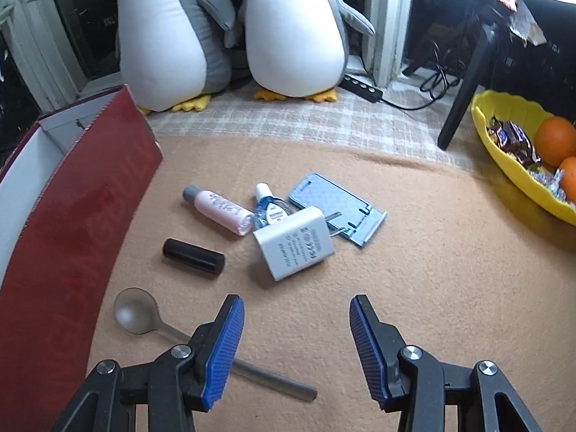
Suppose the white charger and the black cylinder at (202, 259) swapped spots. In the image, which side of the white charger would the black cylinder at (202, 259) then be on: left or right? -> right
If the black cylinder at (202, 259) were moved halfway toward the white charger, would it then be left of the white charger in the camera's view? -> yes
